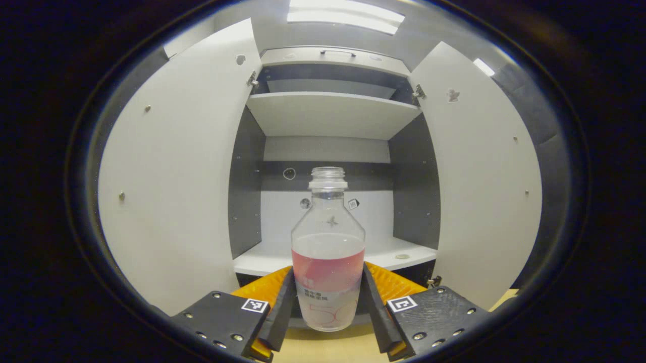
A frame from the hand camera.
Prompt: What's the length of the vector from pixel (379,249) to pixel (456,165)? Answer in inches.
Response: Estimated: 13.9 inches.

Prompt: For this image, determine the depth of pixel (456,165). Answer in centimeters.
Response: 26.4 centimeters.

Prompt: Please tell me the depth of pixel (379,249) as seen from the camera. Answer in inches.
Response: It's 17.5 inches away.

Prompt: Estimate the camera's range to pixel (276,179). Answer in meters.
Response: The depth is 0.553 meters.

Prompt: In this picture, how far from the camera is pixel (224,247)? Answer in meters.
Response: Somewhere near 0.248 meters.

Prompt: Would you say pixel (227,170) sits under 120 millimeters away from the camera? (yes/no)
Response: No

